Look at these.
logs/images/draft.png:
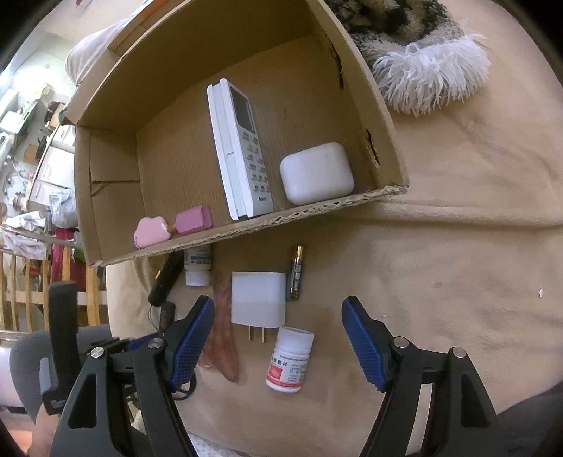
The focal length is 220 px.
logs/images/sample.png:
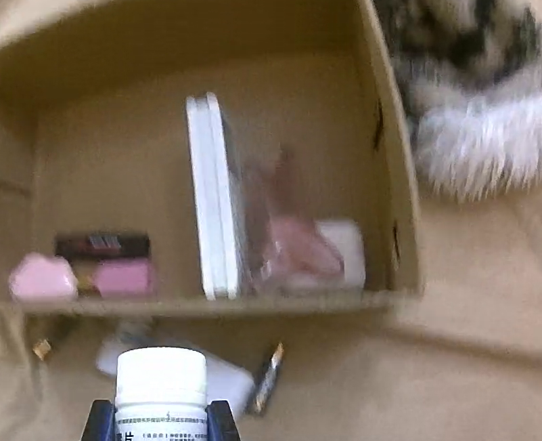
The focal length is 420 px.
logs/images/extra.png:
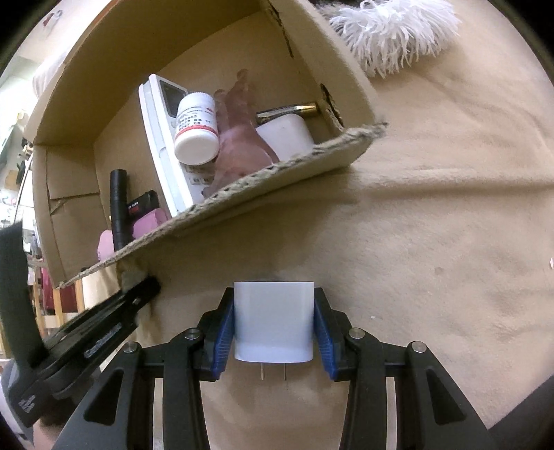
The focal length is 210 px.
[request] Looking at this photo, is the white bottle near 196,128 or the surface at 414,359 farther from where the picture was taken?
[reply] Of the white bottle near 196,128 and the surface at 414,359, the more distant from the viewpoint is the white bottle near 196,128.
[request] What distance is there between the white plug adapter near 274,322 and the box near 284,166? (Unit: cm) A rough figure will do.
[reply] A string stretched from the white plug adapter near 274,322 to the box near 284,166 would measure 8 centimeters.
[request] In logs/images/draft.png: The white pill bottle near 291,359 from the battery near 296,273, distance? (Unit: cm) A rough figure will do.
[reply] The battery near 296,273 lies at a distance from the white pill bottle near 291,359 of about 6 centimeters.
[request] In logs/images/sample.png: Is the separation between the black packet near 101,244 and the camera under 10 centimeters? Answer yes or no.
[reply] no
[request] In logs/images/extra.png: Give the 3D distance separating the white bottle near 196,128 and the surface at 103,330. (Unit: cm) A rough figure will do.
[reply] In the real scene, the white bottle near 196,128 and the surface at 103,330 are separated by 13 centimeters, point to point.
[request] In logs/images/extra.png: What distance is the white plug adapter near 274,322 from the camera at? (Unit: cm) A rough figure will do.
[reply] Along the camera's viewing axis, the white plug adapter near 274,322 is 10 centimeters out.
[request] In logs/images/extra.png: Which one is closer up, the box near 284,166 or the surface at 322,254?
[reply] Comparing the box near 284,166 and the surface at 322,254, the smaller distance from the camera belongs to the box near 284,166.
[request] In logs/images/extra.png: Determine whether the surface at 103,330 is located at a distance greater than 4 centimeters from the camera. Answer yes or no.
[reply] yes
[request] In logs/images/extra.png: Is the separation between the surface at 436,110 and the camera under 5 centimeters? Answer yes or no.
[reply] no
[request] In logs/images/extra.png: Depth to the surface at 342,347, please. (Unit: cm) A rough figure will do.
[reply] The camera is separated from the surface at 342,347 by 7 centimeters.
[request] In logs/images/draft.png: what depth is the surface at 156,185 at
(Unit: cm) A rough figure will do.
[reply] Seen from the camera, the surface at 156,185 lies at a depth of 23 centimeters.
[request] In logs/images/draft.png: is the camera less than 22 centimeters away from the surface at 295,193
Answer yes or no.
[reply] yes
